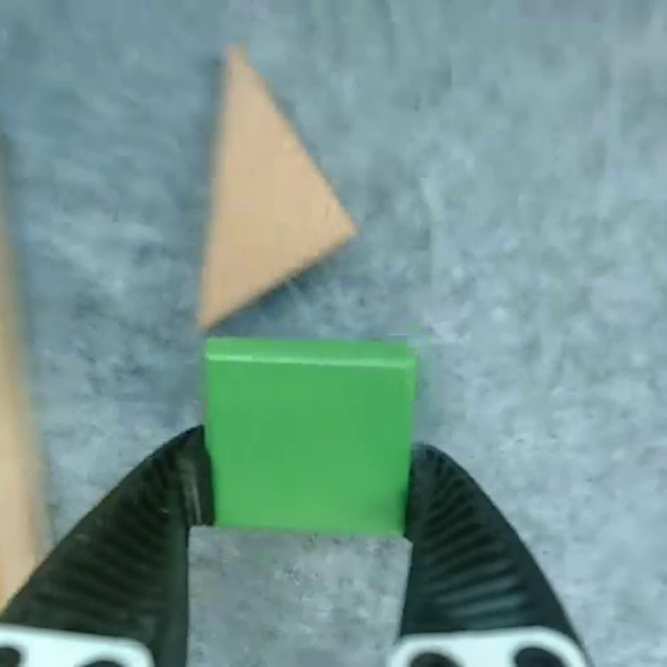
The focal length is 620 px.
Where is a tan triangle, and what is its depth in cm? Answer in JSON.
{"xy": [278, 218], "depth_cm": 10.5}
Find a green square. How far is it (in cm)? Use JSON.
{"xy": [310, 417], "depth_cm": 10.8}
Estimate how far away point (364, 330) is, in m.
0.119
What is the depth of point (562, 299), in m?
0.116
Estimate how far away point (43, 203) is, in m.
0.113
